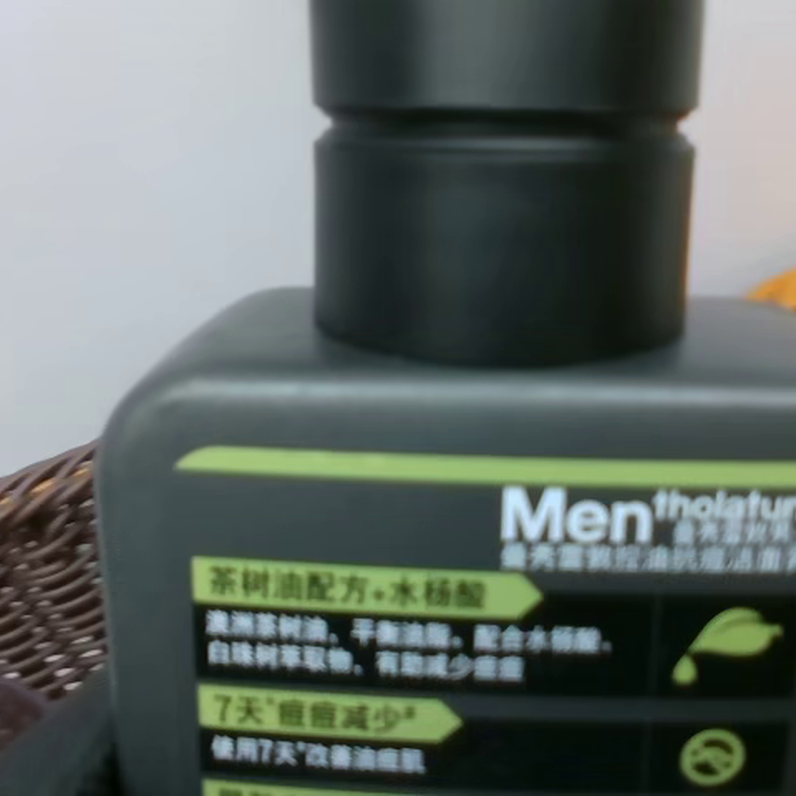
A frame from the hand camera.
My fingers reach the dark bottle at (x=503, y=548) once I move 1 millimeter to the right, 38 millimeters up and 39 millimeters back.
